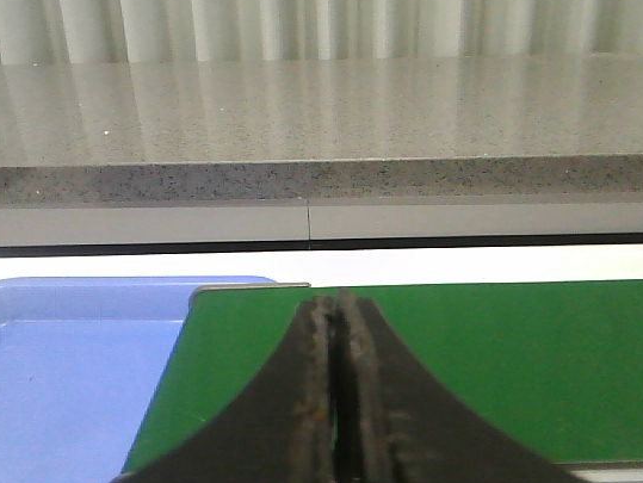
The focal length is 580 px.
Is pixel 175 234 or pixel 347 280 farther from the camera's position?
pixel 175 234

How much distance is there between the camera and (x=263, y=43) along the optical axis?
1.016 m

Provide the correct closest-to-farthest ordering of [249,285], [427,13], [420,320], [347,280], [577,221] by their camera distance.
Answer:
[420,320]
[249,285]
[347,280]
[577,221]
[427,13]

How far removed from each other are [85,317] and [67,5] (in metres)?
0.737

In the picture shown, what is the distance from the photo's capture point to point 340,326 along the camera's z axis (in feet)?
0.342

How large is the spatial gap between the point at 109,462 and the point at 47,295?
0.596ft

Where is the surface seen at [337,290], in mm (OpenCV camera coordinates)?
(10, 32, 382)

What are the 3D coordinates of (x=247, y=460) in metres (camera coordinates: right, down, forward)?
(-0.008, 0.022, 0.062)

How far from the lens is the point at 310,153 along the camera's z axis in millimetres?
559

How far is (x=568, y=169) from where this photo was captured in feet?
1.749

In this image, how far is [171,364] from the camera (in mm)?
324

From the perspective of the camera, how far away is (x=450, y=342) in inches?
12.90

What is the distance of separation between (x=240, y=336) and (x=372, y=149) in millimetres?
282

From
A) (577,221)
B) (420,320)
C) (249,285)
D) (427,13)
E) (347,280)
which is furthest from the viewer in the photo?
(427,13)

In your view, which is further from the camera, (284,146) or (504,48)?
(504,48)

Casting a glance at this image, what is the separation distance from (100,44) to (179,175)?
623mm

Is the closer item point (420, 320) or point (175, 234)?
point (420, 320)

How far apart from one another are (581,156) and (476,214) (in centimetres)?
10.7

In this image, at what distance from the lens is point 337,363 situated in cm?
10.3

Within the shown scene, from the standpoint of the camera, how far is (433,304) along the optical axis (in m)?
0.360

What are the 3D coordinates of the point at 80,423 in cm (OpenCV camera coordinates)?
(-15.0, 11.3, 37.9)

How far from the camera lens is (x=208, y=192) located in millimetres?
558

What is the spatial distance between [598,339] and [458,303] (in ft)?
0.257
